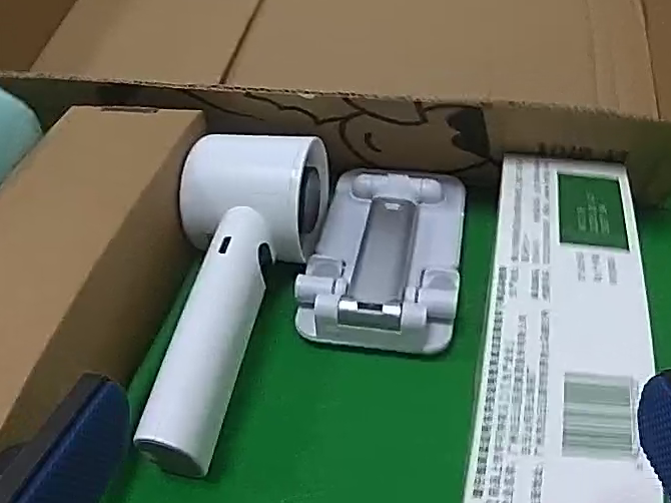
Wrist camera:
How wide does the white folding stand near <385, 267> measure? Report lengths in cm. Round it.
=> Roughly 7 cm.
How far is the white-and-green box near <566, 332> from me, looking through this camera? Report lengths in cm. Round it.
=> Estimated at 22 cm.
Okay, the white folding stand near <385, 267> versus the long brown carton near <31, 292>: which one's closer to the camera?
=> The long brown carton is nearer.
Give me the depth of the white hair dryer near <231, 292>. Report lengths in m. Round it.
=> 0.25 m.
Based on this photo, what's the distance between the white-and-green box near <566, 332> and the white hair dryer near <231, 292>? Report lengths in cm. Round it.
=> Roughly 13 cm.
